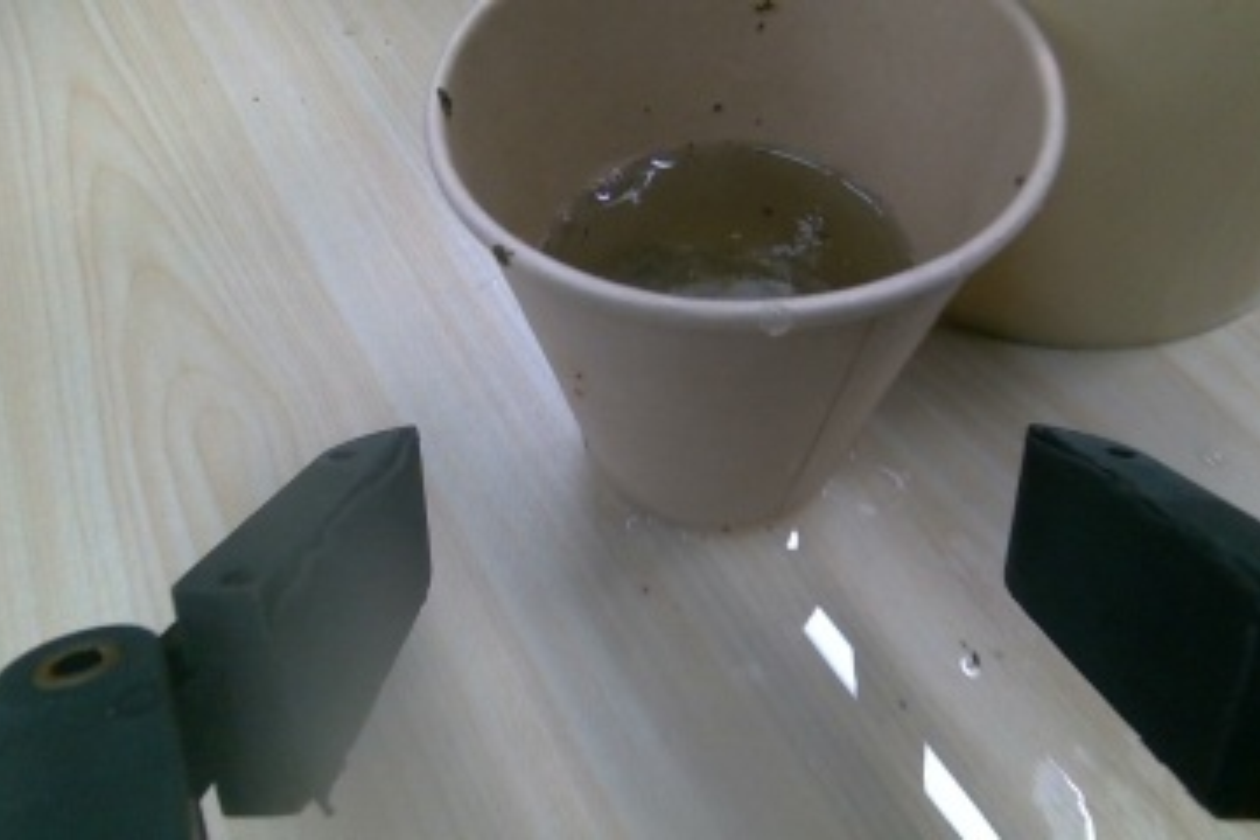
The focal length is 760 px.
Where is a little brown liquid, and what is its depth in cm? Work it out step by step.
Pixel: (726, 218)
Endpoints: (558, 220), (890, 220)
Size in the image = 890 − 558 = 332 px
True size ≈ 5.5 cm
Depth = focal length × true size ÷ size in the image = 760 × 5.5 ÷ 332 = 12.6 cm
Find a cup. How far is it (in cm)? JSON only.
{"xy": [904, 89], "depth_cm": 11.2}
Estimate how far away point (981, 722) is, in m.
0.13
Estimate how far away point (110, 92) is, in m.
0.22
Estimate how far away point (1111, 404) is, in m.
0.16
